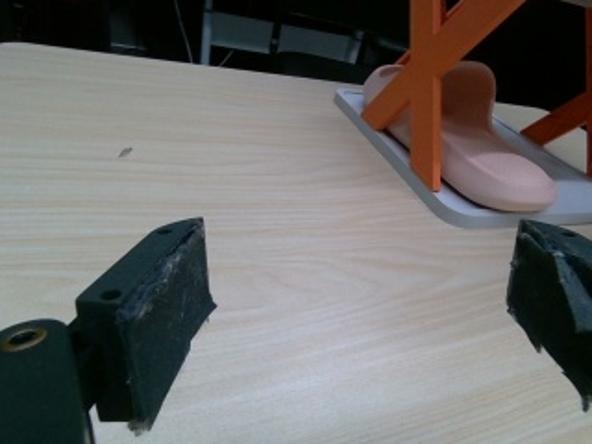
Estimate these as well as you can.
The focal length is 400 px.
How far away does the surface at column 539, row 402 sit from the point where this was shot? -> It's 183 mm away.
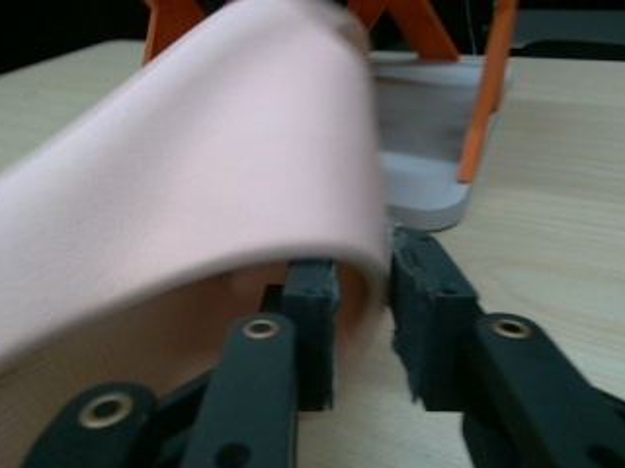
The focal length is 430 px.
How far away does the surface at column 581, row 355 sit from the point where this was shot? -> It's 148 mm away.
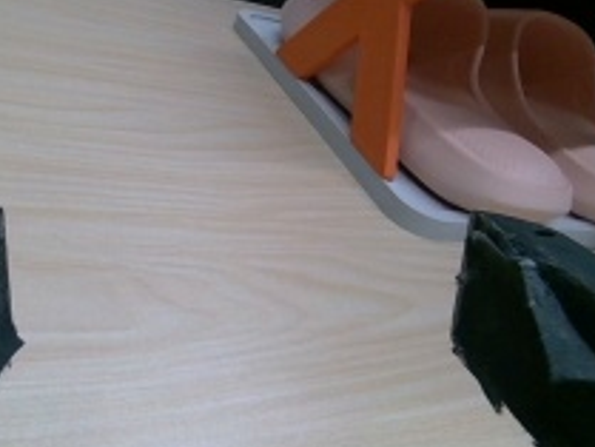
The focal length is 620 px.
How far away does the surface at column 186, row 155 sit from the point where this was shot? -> It's 298 mm away.
